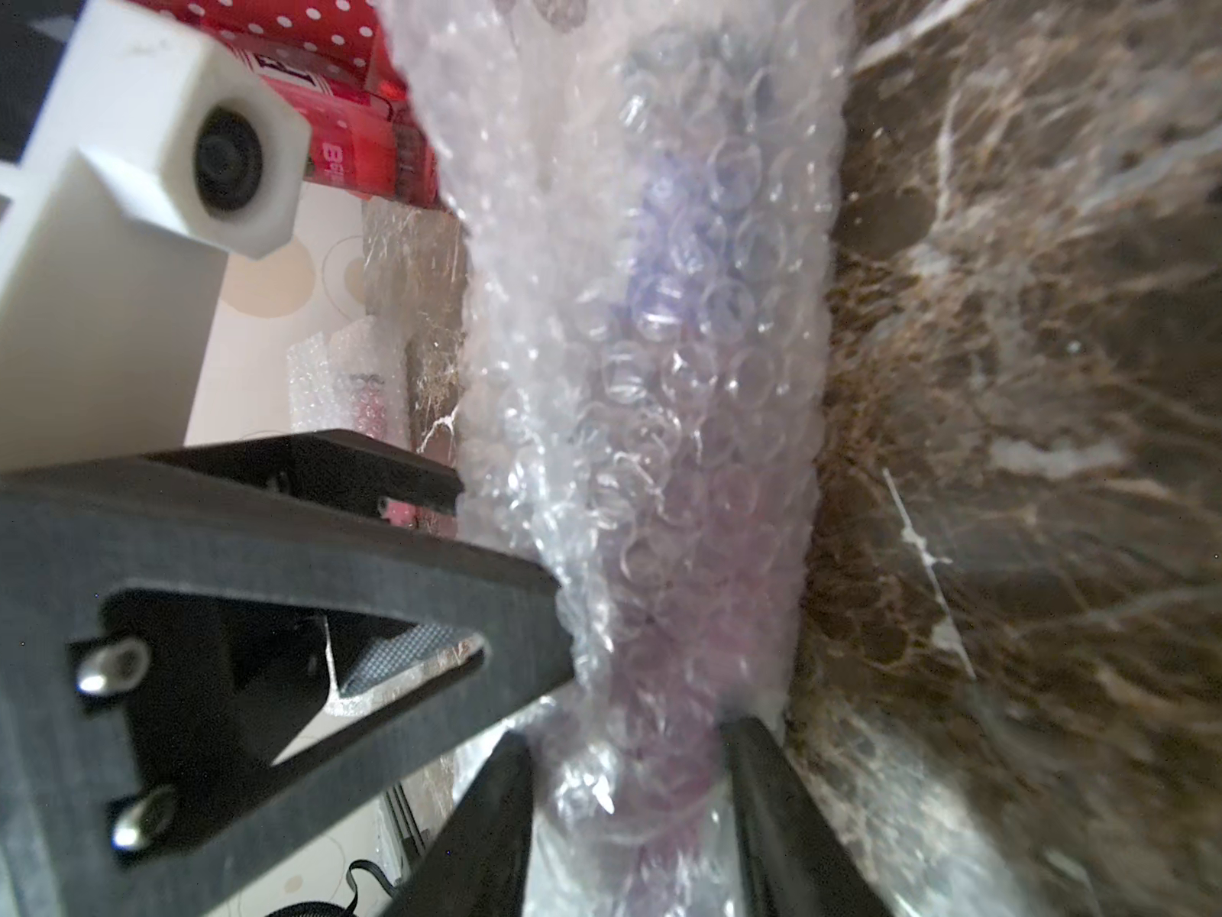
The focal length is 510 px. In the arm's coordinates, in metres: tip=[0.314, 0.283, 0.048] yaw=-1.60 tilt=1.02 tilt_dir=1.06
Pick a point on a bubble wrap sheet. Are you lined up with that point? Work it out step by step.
Bubble wrap sheet: at (633, 128)
Going straight down, the gripper lands at: (636, 749)
Error right in the picture ≈ 0.007 m
Error up in the picture ≈ 0.099 m
Picture right, in the arm's axes = (cos(yaw), sin(yaw)) = (cos(-1.60), sin(-1.60)) = (-0.029, -1.000)
Picture up, in the arm's axes = (-sin(yaw), cos(yaw)) = (1.000, -0.029)
Move = error right * picture right + error up * picture up = 0.007 * (-0.029, -1.000) + 0.099 * (1.000, -0.029) = (0.099, -0.010) m
New position = tip + move = (0.314, 0.283) + (0.099, -0.010) = (0.413, 0.273) m
Distance to move = sqrt(0.099^2 + (-0.010)^2) = 0.100 m
Lined up (within 0.02 m)? 0.100 >= 0.02, so no
